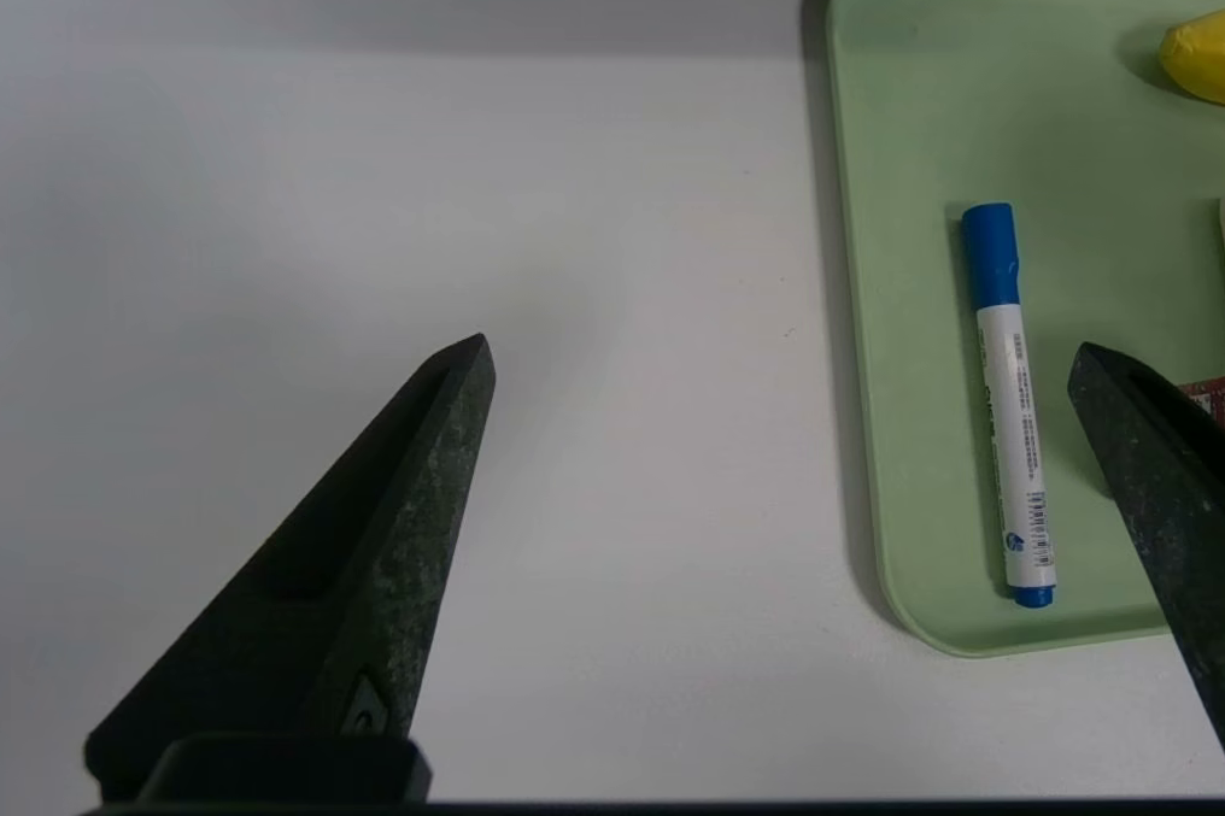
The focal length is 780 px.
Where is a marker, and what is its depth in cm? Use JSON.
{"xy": [990, 217], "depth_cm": 28.2}
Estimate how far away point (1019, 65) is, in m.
0.312
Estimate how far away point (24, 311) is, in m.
0.239
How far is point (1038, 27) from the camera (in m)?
0.317
